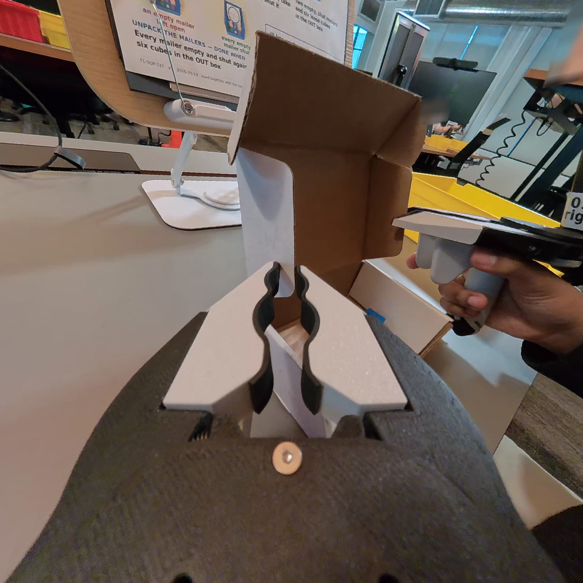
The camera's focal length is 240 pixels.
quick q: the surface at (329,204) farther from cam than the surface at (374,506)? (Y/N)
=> Y.
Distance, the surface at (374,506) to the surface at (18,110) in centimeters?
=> 416.2 cm.
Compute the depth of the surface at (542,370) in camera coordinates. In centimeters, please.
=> 25.0 cm.
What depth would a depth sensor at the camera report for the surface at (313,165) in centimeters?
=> 18.1 cm.
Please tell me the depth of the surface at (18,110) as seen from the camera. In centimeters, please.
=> 249.0 cm.
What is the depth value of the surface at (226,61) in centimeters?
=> 25.1 cm.
